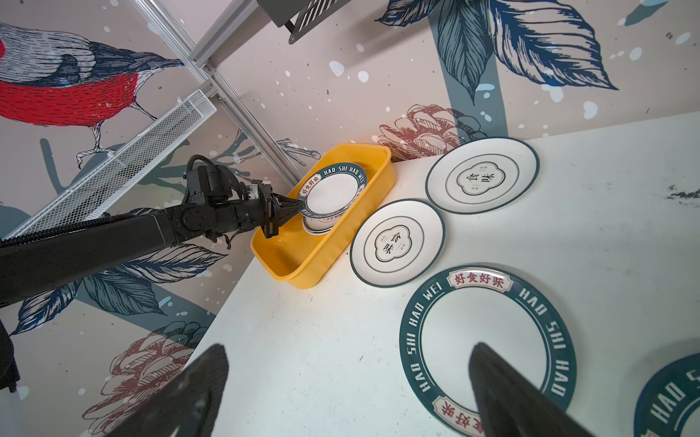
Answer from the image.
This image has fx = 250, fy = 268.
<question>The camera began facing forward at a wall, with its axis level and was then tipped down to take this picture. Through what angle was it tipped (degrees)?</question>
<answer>37</answer>
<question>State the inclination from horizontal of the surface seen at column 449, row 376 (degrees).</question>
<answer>7</answer>
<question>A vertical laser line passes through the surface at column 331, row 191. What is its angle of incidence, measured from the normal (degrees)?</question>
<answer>8</answer>
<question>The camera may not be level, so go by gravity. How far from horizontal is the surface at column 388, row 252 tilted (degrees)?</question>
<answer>2</answer>
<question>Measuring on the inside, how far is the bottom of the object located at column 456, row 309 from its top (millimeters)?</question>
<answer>13</answer>
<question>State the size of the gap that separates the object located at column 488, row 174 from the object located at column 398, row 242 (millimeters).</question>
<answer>13</answer>
